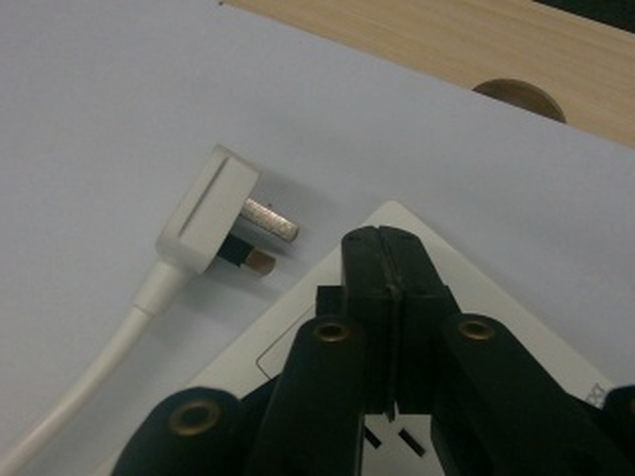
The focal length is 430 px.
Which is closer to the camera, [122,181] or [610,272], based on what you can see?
[610,272]

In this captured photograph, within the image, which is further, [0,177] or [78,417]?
[0,177]

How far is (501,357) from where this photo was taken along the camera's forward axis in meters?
0.061

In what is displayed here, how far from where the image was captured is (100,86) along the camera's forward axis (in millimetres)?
188

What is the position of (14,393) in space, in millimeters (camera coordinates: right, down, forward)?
(-94, 48, 138)

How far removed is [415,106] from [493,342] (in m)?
0.133

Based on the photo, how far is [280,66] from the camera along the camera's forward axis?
0.619 ft

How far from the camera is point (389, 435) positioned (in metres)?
0.104

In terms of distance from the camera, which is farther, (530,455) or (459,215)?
(459,215)

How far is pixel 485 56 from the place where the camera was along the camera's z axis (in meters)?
0.214

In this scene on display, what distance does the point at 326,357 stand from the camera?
6.4cm

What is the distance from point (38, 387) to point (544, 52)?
259 millimetres

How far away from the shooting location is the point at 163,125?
17.8 cm

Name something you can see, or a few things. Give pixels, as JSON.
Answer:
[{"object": "round cut-out", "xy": [518, 96]}]

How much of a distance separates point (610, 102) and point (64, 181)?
24.5 centimetres

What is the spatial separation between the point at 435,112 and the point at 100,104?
0.457ft

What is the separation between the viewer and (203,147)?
17.3 centimetres

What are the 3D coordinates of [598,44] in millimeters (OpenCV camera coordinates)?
(146, -100, 215)
